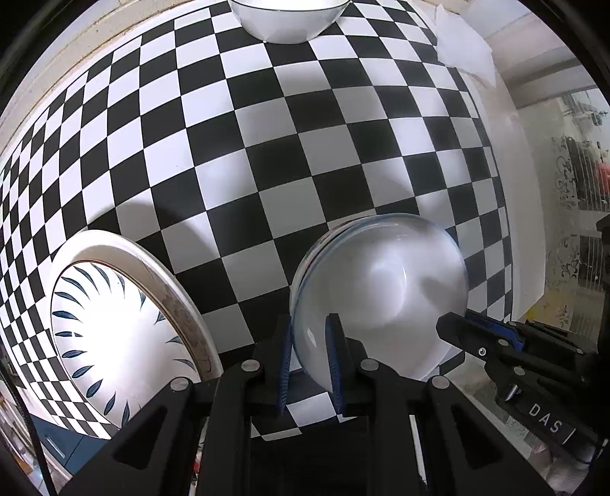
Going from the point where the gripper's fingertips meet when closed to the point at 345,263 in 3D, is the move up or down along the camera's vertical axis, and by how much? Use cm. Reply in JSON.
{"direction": "up", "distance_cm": 3.0}

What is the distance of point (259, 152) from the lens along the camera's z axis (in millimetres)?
165

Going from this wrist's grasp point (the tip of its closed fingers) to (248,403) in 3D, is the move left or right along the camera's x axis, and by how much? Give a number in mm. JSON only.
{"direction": "left", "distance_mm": 19}

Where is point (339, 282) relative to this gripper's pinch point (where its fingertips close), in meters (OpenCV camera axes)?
(0.025, -0.016, 0.039)

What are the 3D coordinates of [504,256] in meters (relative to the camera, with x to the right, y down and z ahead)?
(0.249, -0.001, 0.213)

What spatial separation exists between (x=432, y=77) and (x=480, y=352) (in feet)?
0.87

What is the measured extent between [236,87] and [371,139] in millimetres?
125

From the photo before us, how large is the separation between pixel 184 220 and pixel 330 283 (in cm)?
12.4

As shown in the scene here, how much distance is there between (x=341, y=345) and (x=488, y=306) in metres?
0.25

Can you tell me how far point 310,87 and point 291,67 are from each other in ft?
0.09

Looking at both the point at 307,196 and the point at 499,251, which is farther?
the point at 499,251

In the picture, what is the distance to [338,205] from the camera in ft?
0.59

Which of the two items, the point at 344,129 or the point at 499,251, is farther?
the point at 499,251

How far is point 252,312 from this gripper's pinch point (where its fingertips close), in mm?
68

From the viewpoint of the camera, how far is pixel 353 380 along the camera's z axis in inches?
2.90

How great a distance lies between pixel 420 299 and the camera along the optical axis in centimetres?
16.6

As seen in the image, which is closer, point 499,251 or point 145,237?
point 145,237

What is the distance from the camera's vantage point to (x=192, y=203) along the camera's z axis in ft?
0.54

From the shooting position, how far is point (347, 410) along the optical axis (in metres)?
0.07

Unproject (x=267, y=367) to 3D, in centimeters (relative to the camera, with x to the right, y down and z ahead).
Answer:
(-1.5, 4.1, 7.9)

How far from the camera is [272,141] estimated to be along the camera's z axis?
0.17m

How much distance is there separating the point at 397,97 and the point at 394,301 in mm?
188

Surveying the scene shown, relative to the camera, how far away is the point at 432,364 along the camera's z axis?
0.14 meters

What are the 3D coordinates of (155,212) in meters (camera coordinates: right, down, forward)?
(-0.125, -0.036, 0.160)

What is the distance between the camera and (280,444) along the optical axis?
0.20 metres
